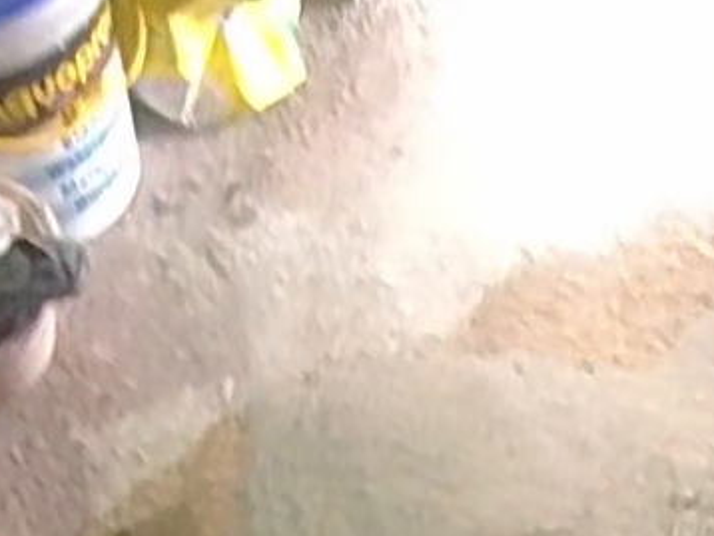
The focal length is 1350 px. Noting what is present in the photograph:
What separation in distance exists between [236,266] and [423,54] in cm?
41.2

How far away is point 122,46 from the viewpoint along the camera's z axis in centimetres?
152.5

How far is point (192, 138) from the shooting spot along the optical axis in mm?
1665

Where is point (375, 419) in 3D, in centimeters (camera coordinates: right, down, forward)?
(1.9, 15.5, 137.6)

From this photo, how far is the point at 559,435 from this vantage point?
1309mm

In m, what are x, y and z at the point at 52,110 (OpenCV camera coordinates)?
(-0.319, -0.165, 1.403)

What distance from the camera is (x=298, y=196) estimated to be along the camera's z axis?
1617 mm

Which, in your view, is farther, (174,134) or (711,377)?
(174,134)

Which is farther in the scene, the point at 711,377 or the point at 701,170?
the point at 701,170

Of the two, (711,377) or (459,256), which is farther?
(459,256)

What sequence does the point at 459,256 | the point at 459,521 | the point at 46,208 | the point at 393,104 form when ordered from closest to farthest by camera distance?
the point at 459,521
the point at 46,208
the point at 459,256
the point at 393,104

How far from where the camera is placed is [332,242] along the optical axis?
1.575 meters

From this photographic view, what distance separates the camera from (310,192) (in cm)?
162.2

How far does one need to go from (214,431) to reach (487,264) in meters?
0.368

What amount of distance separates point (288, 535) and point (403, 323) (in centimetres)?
32.5

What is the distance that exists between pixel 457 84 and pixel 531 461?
0.624 m

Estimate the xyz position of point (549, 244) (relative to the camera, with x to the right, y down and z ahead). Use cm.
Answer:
(22.1, -2.7, 156.2)

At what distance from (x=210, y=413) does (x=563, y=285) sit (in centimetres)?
41.8

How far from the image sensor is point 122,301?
1540 millimetres

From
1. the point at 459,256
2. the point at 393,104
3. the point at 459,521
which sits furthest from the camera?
the point at 393,104

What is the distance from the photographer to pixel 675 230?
156.0cm

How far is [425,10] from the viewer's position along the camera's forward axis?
1789 mm

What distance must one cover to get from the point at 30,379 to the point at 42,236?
0.182 meters
